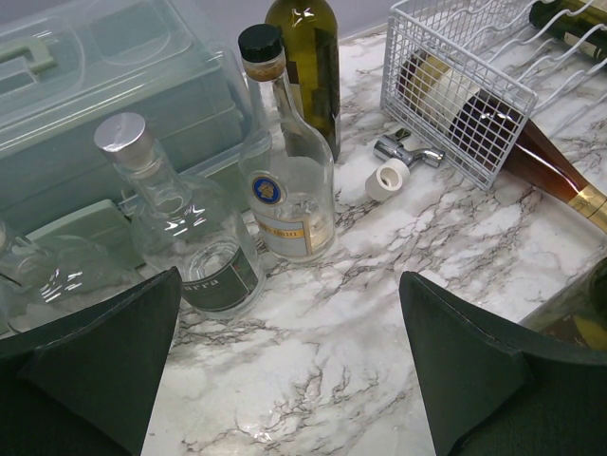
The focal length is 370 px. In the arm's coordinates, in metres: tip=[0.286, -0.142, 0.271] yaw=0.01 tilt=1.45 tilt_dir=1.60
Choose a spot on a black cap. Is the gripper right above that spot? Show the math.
Black cap: at (261, 44)
Going straight down, the gripper lands at: (325, 394)
Offset right in the picture ≈ -0.022 m
Offset up in the picture ≈ 0.164 m
Picture right, in the arm's axes = (cos(yaw), sin(yaw)) = (cos(0.01), sin(0.01)) = (1.000, 0.010)
Picture up, in the arm's axes = (-sin(yaw), cos(yaw)) = (-0.010, 1.000)
Move = offset right · picture right + offset up · picture up = -0.022 · (1.000, 0.010) + 0.164 · (-0.010, 1.000) = (-0.024, 0.164) m
Target = tip + move = (0.286, -0.142) + (-0.024, 0.164) = (0.262, 0.022) m
Distance to move = √((-0.024)² + 0.164²) = 0.166 m
Lined up (within 0.02 m)? 0.166 ≥ 0.02, so no
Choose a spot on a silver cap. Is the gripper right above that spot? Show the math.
Silver cap: at (124, 138)
Going straight down, the gripper lands at: (325, 394)
Offset right in the picture ≈ -0.106 m
Offset up in the picture ≈ 0.105 m
Picture right, in the arm's axes = (cos(yaw), sin(yaw)) = (cos(0.01), sin(0.01)) = (1.000, 0.010)
Picture up, in the arm's axes = (-sin(yaw), cos(yaw)) = (-0.010, 1.000)
Move = offset right · picture right + offset up · picture up = -0.106 · (1.000, 0.010) + 0.105 · (-0.010, 1.000) = (-0.107, 0.104) m
Target = tip + move = (0.286, -0.142) + (-0.107, 0.104) = (0.179, -0.038) m
Distance to move = √((-0.107)² + 0.104²) = 0.149 m
Lined up (within 0.02 m)? 0.149 ≥ 0.02, so no
